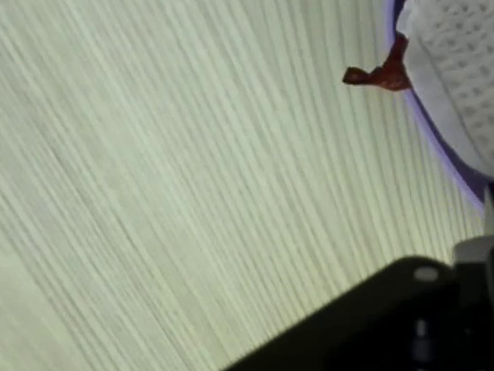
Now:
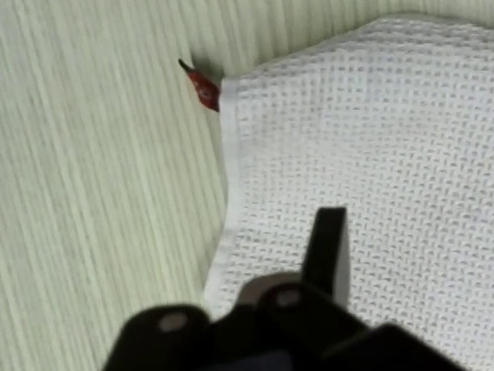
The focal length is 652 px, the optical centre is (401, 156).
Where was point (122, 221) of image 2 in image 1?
[35, 5]
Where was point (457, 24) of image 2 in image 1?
out of view
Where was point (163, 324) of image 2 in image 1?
on the gripper
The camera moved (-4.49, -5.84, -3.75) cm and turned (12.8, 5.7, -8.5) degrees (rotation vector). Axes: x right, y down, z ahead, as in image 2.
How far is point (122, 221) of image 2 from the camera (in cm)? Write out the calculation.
Same point in image 1: (35, 5)
Lens distortion: small
Corrected for the turn = (35, 5) rotated by (-12.8, -5.7, 8.5) degrees = (-23, 90)
Disparity in x = -23 - 122 = -145 px
Pixels from centre = -23 - 401 = -424 px
Depth = (focal length × move right - pixels from centre × move ahead) / disparity = (652 × (-4.49) - (-424) × (-3.75)) / (-145) = (-2927.48 - 1590) / (-145) = -4517.48 / (-145) = 31.2 cm
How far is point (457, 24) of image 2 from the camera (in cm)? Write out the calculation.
Same point in image 1: out of view, so can't triangulate
Estimated depth ≈ 29.3 cm
